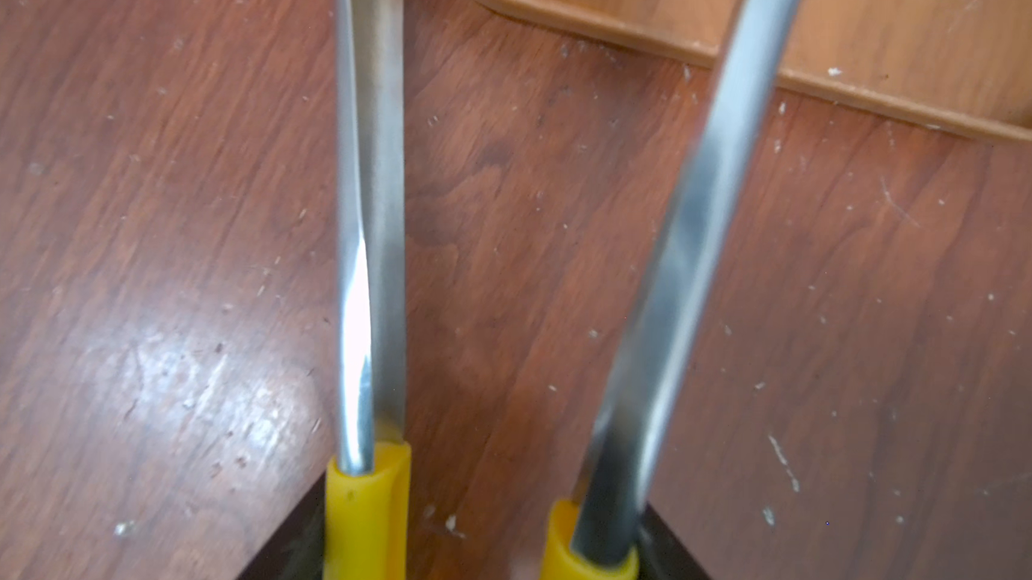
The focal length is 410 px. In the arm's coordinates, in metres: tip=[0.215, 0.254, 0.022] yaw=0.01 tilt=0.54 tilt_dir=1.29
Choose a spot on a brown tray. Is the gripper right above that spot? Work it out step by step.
Brown tray: pixel (935, 5)
Where the gripper would land: (468, 467)
Error right in the picture ≈ 0.152 m
Error up in the picture ≈ 0.130 m
Picture right, in the arm's axes = (cos(yaw), sin(yaw)) = (cos(0.01), sin(0.01)) = (1.000, 0.010)
Picture up, in the arm's axes = (-sin(yaw), cos(yaw)) = (-0.010, 1.000)
Move = error right * picture right + error up * picture up = 0.152 * (1.000, 0.010) + 0.130 * (-0.010, 1.000) = (0.151, 0.132) m
Target = tip + move = (0.215, 0.254) + (0.151, 0.132) = (0.366, 0.386) m
Distance to move = sqrt(0.151^2 + 0.132^2) = 0.201 m
Lined up (within 0.02 m)? 0.201 >= 0.02, so no
